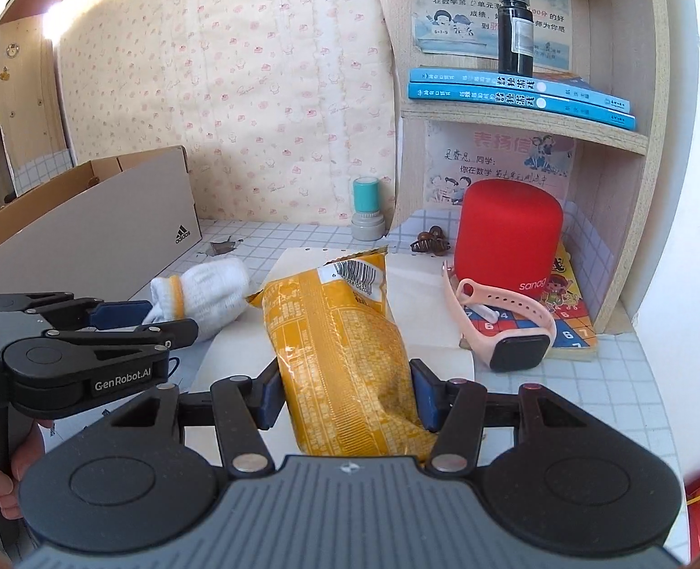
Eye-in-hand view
From this vantage point, how far off is the spot at [524, 35]?
Answer:
About 146 mm.
Where along the depth axis is the yellow snack bag at [345, 351], counting from the camera?
Answer:
118 mm from the camera.
What's the depth of the spot at [392, 41] in this frame?
Answer:
Looks like 240 mm.
How far does the spot at [472, 65] lie from the point of view of this shot?
Answer:
About 232 mm from the camera.
